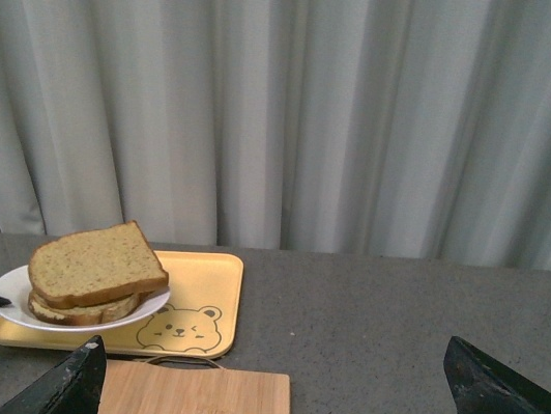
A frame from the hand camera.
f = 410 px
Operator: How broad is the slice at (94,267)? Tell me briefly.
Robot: The slice at (94,267): about 141 mm.
